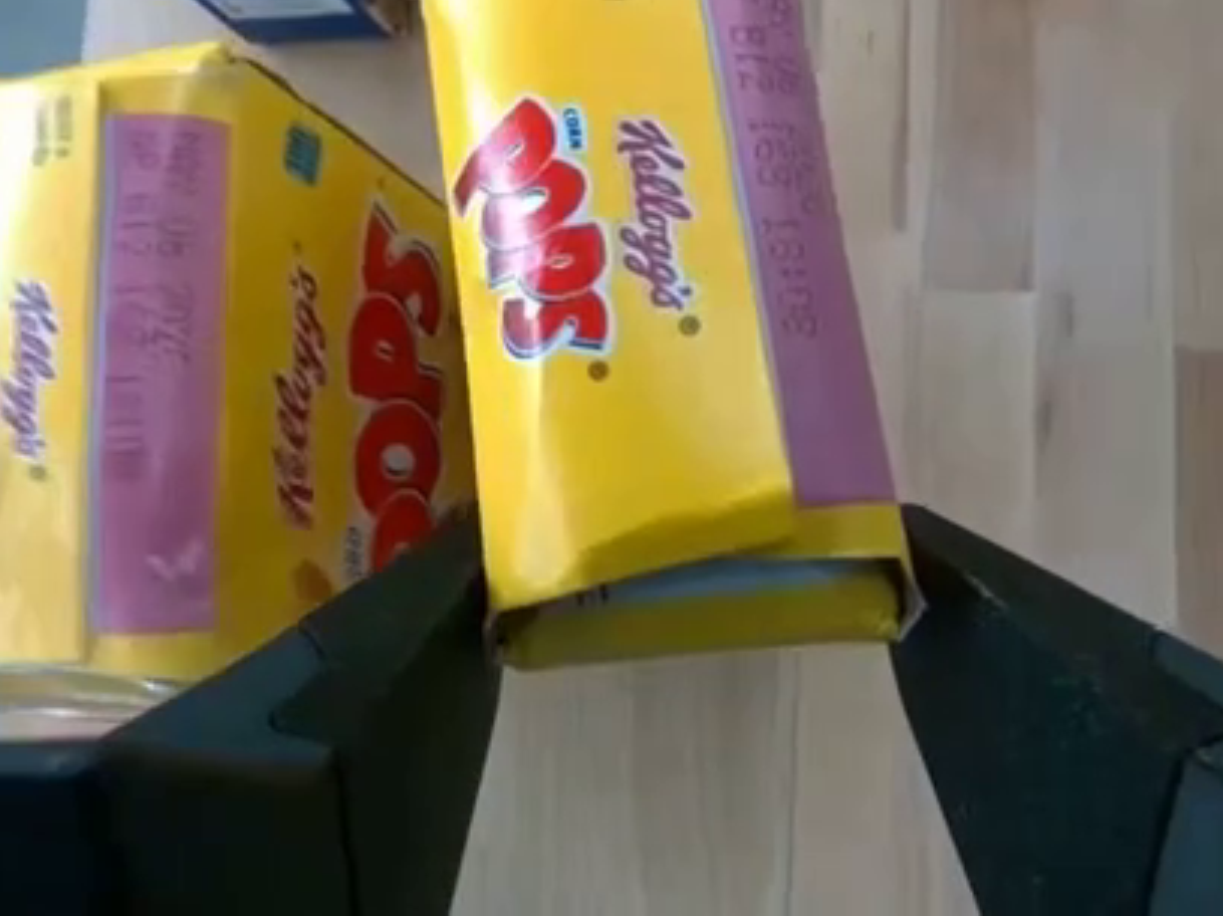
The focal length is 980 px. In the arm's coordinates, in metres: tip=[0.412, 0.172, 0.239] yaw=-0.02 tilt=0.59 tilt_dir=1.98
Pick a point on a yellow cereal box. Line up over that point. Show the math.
Yellow cereal box: pixel (694, 534)
Going straight down, the gripper lands at: (708, 552)
Error right in the picture ≈ 0.004 m
Error up in the picture ≈ 0.001 m
Picture right, in the arm's axes = (cos(yaw), sin(yaw)) = (cos(-0.02), sin(-0.02)) = (1.000, -0.020)
Picture up, in the arm's axes = (-sin(yaw), cos(yaw)) = (0.020, 1.000)
Move = error right × picture right + error up × picture up = 0.004 × (1.000, -0.020) + 0.001 × (0.020, 1.000) = (0.004, 0.001) m
New position = tip + move = (0.412, 0.172) + (0.004, 0.001) = (0.416, 0.173) m
Distance to move = √(0.004² + 0.001²) = 0.004 m
Lined up already (within 0.02 m)? 0.004 < 0.02, so yes
